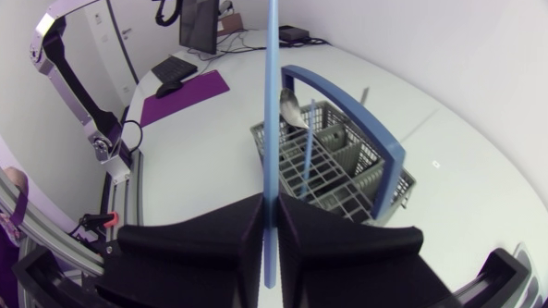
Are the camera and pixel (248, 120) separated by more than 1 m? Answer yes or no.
no

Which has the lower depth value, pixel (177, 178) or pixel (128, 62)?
Pretty sure it's pixel (177, 178).

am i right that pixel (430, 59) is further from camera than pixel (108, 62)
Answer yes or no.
no

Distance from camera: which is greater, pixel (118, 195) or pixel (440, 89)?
The farther one is pixel (440, 89).

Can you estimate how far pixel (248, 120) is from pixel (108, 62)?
Roughly 2.707 m in a straight line.

